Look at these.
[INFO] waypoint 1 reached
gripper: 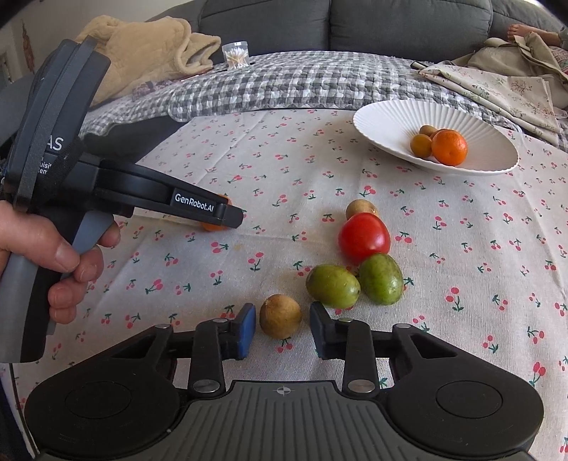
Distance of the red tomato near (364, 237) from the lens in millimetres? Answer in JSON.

{"value_mm": 176}

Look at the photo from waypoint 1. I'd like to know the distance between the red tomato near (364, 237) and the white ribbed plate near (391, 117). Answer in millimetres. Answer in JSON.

{"value_mm": 240}

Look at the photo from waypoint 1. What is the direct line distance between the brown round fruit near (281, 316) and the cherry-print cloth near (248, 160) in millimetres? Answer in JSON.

{"value_mm": 249}

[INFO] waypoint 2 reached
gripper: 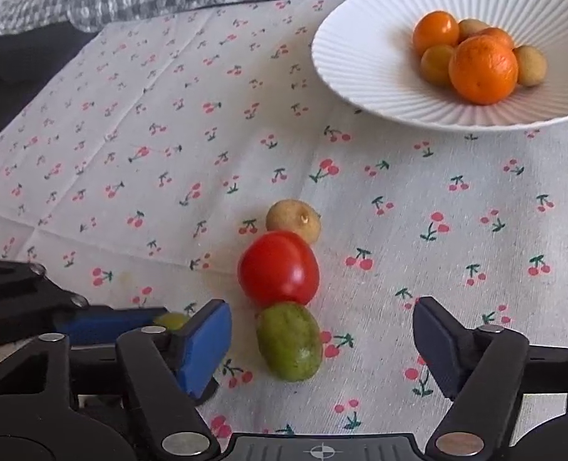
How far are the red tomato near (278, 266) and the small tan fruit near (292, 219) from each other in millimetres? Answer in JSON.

{"value_mm": 34}

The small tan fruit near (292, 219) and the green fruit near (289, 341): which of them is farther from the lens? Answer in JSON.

{"value": "small tan fruit"}

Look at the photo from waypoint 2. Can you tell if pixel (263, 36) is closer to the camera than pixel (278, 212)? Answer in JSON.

{"value": false}

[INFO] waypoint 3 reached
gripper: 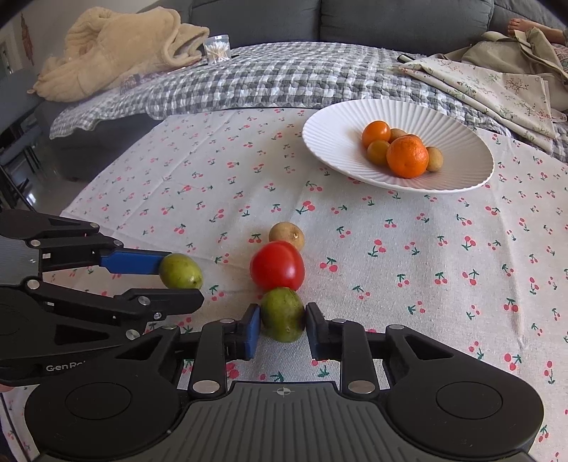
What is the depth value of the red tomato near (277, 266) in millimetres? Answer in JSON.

{"value_mm": 173}

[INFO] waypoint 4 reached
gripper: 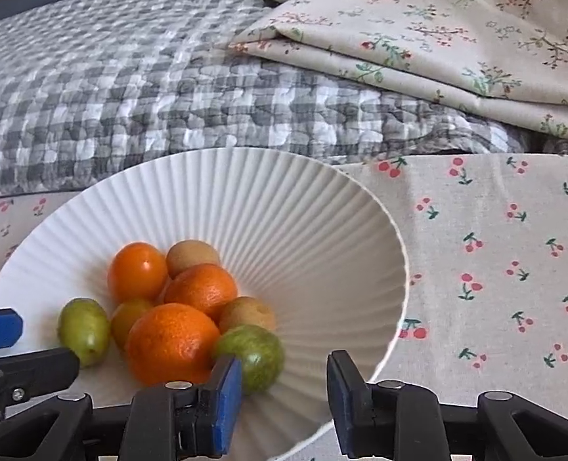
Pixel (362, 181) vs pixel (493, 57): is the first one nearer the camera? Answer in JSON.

{"value": true}

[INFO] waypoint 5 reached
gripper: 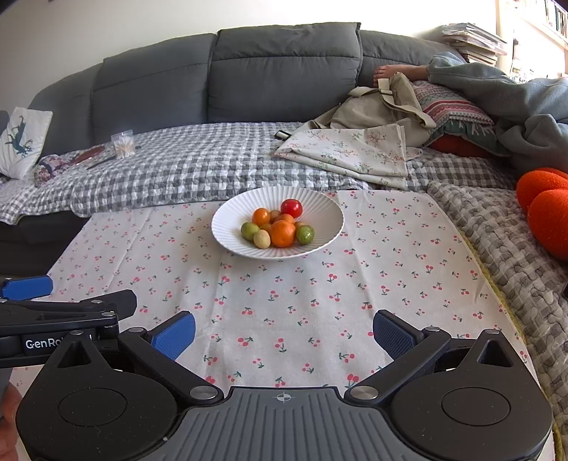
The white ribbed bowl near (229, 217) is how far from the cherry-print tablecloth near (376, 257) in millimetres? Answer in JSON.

{"value_mm": 253}

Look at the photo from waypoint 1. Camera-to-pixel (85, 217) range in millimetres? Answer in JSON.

{"value_mm": 115}

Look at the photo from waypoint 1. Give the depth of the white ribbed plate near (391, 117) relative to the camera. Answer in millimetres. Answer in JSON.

{"value_mm": 316}

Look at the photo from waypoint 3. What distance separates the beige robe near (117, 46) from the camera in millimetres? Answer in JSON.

{"value_mm": 722}

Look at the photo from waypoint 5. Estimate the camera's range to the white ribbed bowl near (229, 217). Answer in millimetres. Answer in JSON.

{"value_mm": 467}

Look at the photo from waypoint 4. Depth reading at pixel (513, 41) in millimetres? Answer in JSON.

{"value_mm": 357}

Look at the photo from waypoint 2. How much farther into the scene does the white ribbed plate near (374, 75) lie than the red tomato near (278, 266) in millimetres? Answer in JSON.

{"value_mm": 77}

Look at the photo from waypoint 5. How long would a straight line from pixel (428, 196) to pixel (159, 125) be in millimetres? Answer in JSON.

{"value_mm": 992}

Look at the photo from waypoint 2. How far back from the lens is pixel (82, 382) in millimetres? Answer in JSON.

{"value_mm": 83}

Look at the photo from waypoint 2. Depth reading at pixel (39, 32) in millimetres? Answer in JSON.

{"value_mm": 635}

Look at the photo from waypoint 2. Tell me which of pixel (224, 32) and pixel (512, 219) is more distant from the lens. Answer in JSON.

{"value": "pixel (224, 32)"}

